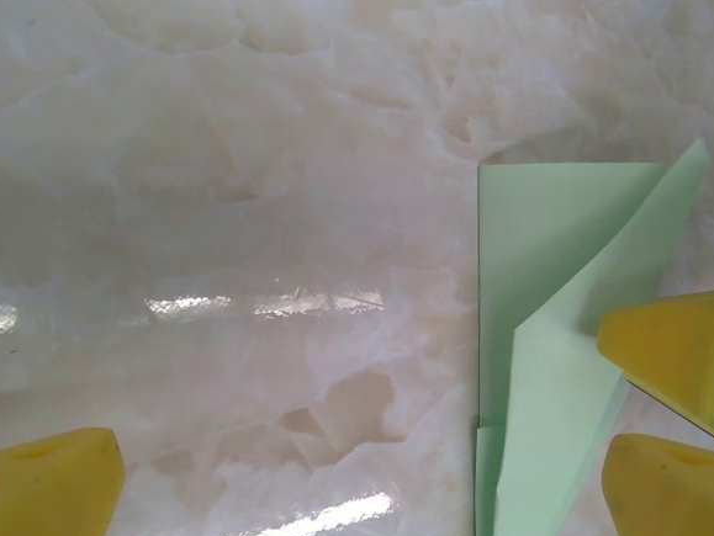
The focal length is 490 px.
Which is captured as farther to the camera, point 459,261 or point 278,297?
point 459,261

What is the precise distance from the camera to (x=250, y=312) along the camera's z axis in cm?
14.1

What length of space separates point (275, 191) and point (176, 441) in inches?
2.98

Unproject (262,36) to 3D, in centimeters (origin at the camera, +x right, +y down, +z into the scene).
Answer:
(-2.8, -6.8, 14.3)

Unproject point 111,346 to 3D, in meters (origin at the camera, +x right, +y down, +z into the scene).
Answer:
(-0.063, 0.020, 0.123)

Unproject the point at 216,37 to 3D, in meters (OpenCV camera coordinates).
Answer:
(-0.039, -0.065, 0.137)

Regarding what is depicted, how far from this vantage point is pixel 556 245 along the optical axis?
0.671ft

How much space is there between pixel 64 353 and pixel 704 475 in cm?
13.3

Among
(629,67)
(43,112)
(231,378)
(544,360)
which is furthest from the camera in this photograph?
(629,67)

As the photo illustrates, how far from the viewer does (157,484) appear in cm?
12.8

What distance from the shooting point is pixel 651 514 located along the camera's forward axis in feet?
0.259

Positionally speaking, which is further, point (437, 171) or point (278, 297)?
point (437, 171)

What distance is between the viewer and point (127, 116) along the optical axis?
126mm

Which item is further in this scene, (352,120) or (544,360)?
(544,360)

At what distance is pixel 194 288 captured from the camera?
13.3 cm

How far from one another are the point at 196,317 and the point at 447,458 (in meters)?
0.104

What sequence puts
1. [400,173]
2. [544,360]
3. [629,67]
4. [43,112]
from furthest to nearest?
[629,67]
[544,360]
[400,173]
[43,112]

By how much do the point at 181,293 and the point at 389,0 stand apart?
0.388 ft

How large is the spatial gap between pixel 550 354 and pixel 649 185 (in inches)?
4.21

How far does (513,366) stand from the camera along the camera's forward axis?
187 mm

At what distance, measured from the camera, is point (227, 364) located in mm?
138

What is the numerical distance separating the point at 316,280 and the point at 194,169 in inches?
1.88

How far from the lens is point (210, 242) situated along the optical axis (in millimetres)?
136
